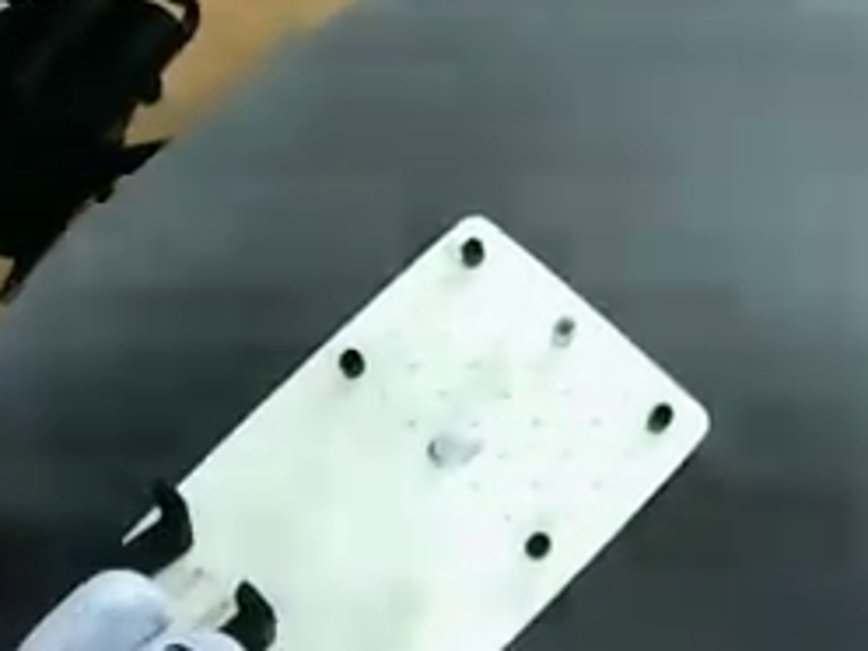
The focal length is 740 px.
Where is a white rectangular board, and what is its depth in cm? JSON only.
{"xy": [393, 558], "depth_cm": 32.5}
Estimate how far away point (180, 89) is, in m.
1.40
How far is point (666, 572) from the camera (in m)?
0.32
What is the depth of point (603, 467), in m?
0.33
